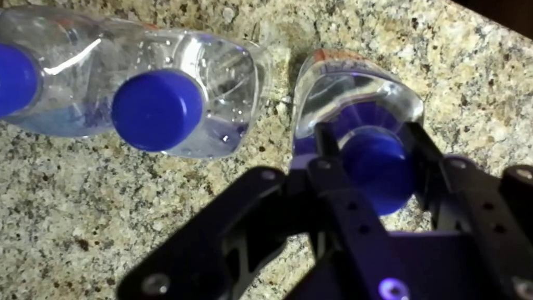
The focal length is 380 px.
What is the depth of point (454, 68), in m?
0.316
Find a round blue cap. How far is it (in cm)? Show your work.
Location: (377, 167)
Opposite edges: (354, 135), (407, 200)
Apparent size = √((407 − 354)² + (200 − 135)²) = 84 px
True size ≈ 3.3 cm
Distance from the camera = focal length × true size / apparent size = 380 × 3.3 / 84 = 14.9 cm
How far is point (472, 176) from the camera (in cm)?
12.0
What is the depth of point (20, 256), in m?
0.344
